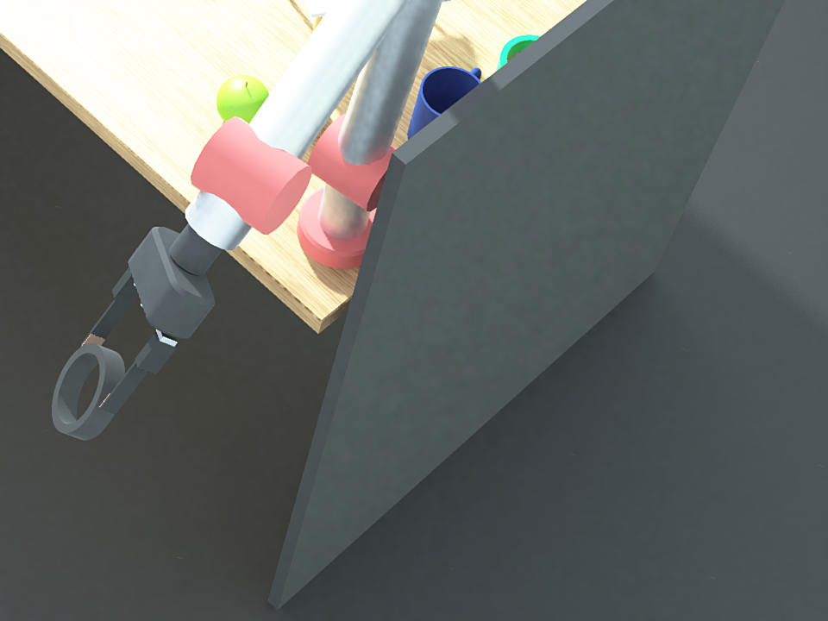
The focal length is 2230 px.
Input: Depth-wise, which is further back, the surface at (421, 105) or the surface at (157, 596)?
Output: The surface at (157, 596) is more distant.
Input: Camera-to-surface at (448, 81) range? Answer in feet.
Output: Roughly 9.3 ft.
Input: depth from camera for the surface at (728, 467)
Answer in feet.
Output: Its depth is about 11.6 ft.
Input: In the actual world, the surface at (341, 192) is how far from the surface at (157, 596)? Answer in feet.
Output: 2.9 ft or so.
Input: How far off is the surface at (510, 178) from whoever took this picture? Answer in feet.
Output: Close to 8.8 ft.
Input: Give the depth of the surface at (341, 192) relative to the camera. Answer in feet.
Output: Its depth is about 8.6 ft.
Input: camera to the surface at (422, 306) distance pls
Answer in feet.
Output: Approximately 9.0 ft.
